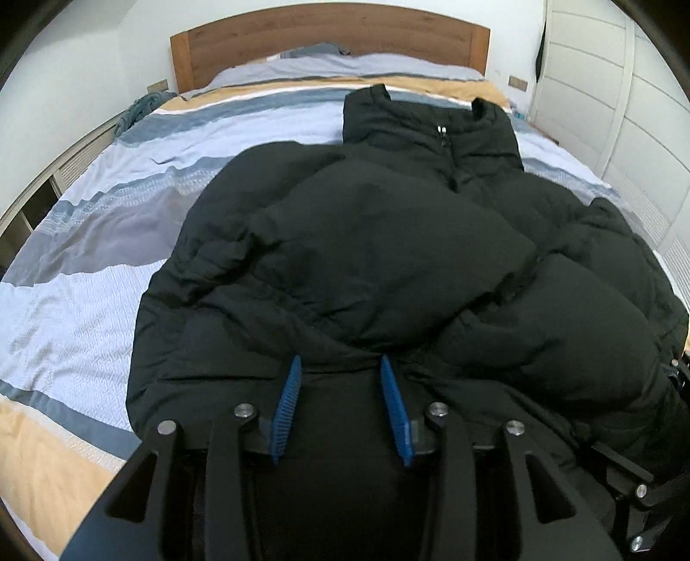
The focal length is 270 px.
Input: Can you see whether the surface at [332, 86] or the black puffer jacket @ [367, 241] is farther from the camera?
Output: the surface at [332, 86]
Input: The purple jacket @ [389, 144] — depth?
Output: I don't see the purple jacket anywhere in the frame.
